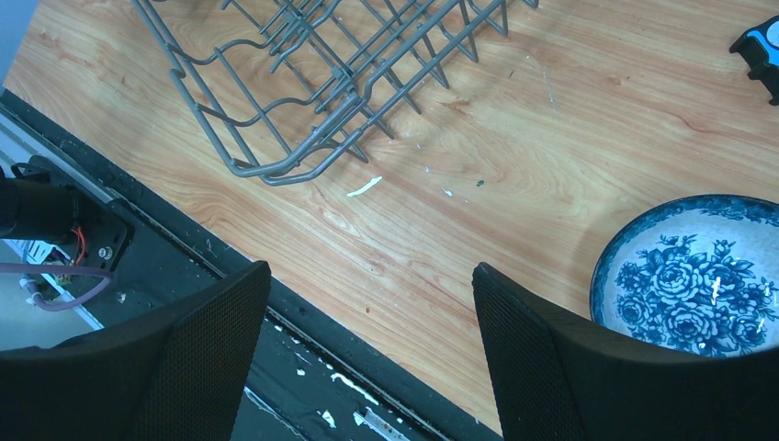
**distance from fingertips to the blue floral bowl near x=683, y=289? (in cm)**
It measures 21.3 cm.

